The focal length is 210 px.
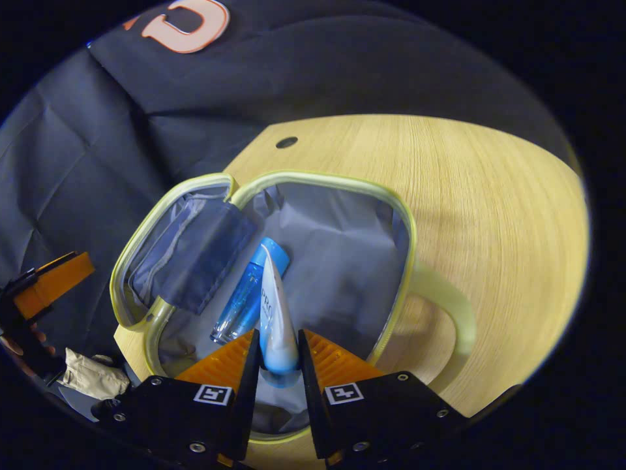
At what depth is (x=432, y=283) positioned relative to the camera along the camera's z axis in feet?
0.583

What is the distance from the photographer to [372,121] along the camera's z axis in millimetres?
366

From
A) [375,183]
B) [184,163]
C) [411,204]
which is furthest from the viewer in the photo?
[184,163]

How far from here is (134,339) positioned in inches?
8.97

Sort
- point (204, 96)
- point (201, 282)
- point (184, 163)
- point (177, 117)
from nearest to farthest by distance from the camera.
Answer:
point (201, 282) → point (204, 96) → point (177, 117) → point (184, 163)

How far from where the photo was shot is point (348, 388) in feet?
0.206

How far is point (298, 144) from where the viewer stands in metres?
0.395

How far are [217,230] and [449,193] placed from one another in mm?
291

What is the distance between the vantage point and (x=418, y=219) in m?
0.223

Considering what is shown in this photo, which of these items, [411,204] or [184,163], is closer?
[411,204]

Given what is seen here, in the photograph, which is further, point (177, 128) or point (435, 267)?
point (177, 128)

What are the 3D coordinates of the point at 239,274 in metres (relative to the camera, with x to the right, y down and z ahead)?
(-0.087, 0.054, 0.235)

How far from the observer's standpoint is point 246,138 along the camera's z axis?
54.3cm

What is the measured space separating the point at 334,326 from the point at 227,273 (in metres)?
0.143

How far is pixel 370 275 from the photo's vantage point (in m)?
0.203

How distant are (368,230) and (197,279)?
194 millimetres

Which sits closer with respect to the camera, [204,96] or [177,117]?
[204,96]

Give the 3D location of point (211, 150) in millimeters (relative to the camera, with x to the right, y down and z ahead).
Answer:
(-319, -321, 577)

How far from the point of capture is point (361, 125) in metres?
0.369

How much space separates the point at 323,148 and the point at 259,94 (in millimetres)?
238

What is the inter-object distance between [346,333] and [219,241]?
17.4 centimetres

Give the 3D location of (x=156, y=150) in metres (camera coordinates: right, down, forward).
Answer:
(-0.541, -0.360, 0.538)

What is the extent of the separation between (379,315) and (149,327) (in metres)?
0.248
